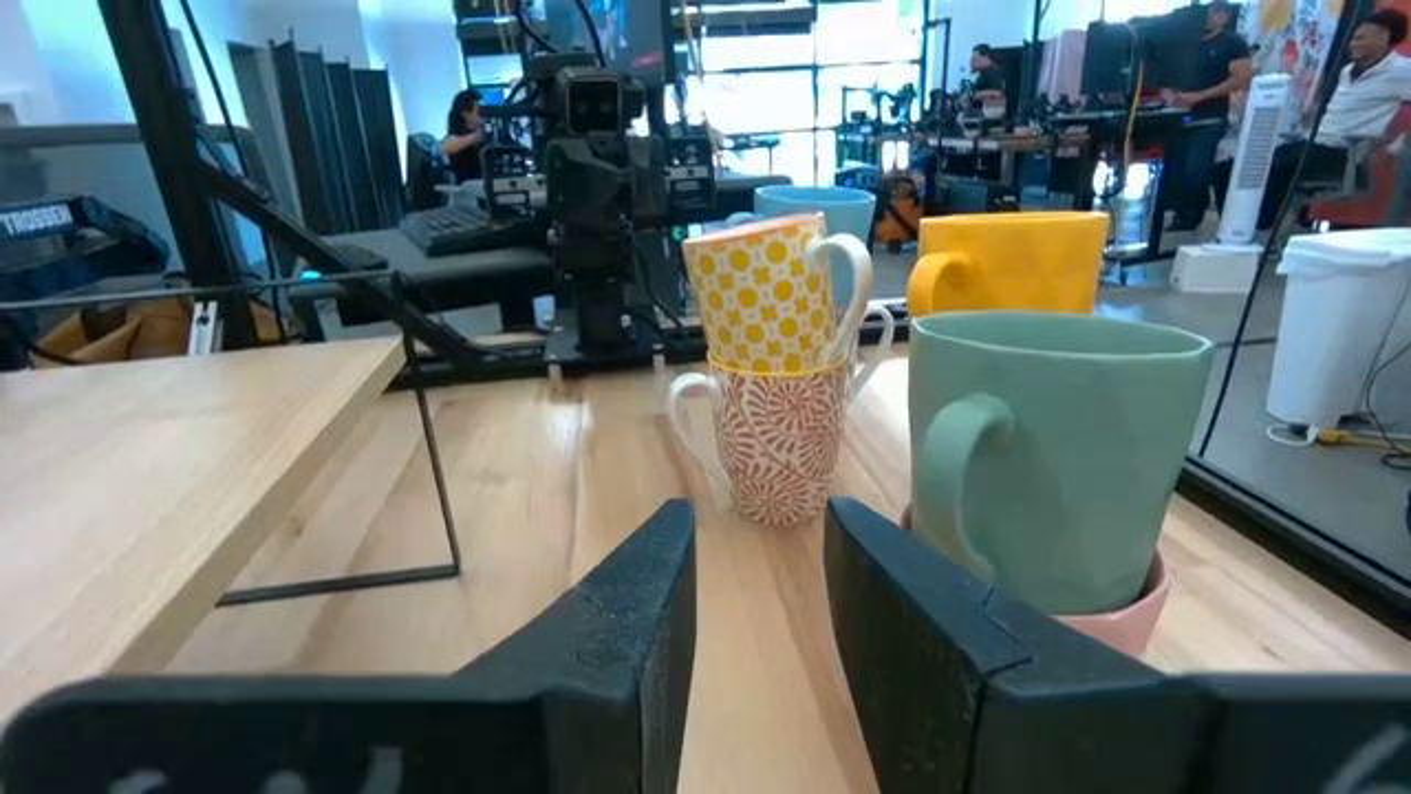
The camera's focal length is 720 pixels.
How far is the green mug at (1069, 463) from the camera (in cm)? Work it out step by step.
True span ≈ 8.2 cm
Edges: (912, 454), (1179, 470)
Apparent span = √((1179 - 912)² + (470 - 454)²) = 267 px
Depth = focal length · true span / apparent span = 720 · 8.2 / 267 = 22.1 cm
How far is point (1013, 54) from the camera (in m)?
4.465
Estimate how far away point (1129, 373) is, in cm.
20.4
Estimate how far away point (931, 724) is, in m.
0.069
